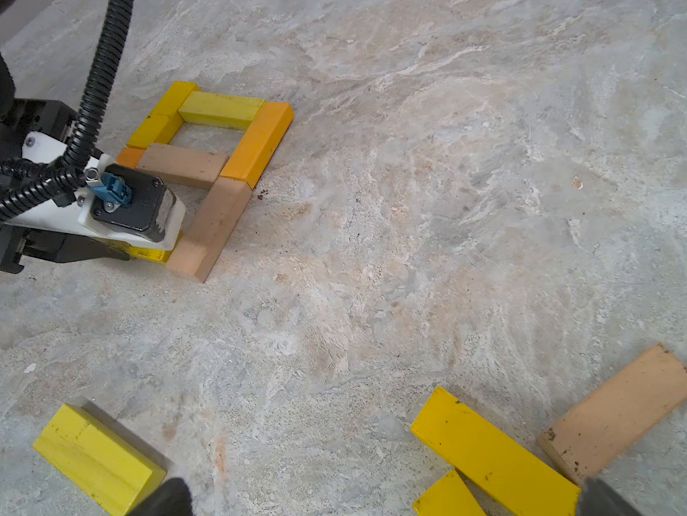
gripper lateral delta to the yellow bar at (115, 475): left by 162 mm
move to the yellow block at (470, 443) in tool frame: right by 51 mm / down by 93 mm / forward by 96 mm
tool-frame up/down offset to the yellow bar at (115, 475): down by 124 mm
